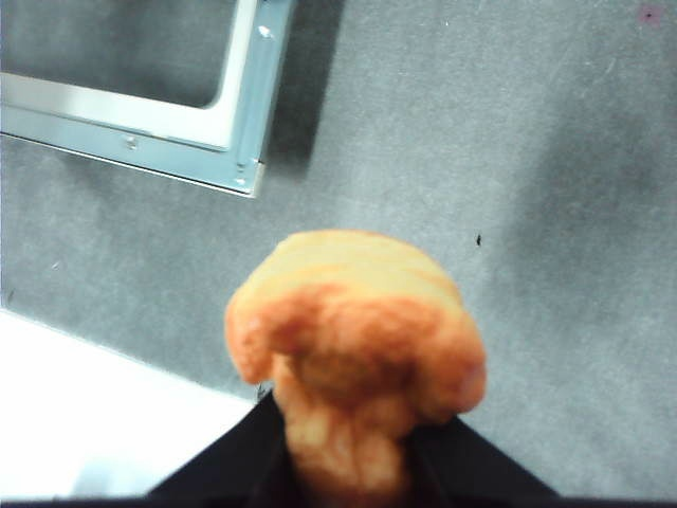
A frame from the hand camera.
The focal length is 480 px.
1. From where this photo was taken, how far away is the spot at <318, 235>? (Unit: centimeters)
9.9 cm.
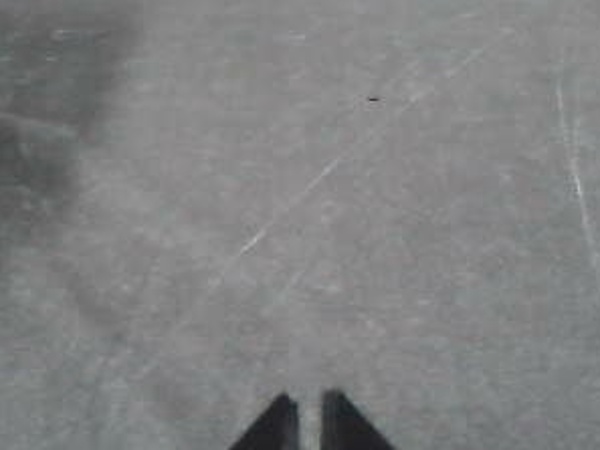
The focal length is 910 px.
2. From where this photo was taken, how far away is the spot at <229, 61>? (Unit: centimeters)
48.5 cm.
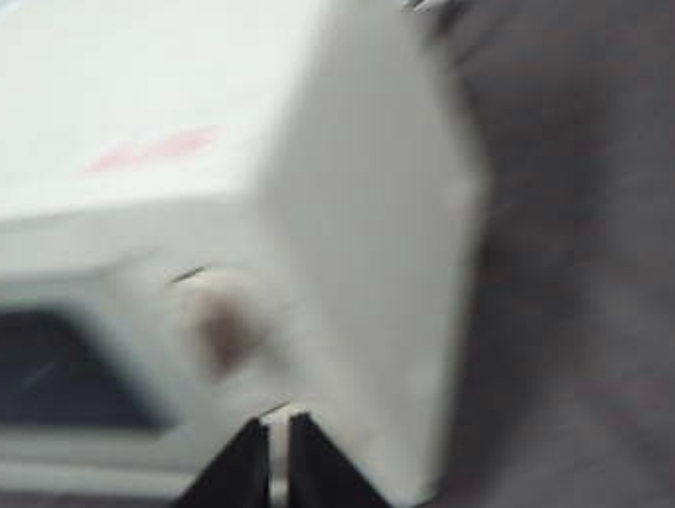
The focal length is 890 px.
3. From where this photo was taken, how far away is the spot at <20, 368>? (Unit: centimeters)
38.3 cm.
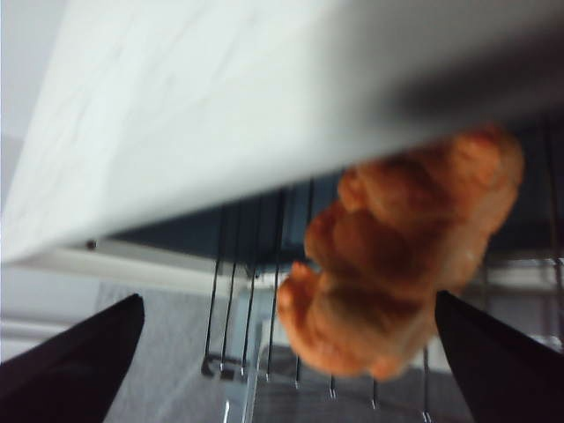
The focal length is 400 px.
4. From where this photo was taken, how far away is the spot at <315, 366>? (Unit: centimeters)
13.8 cm.
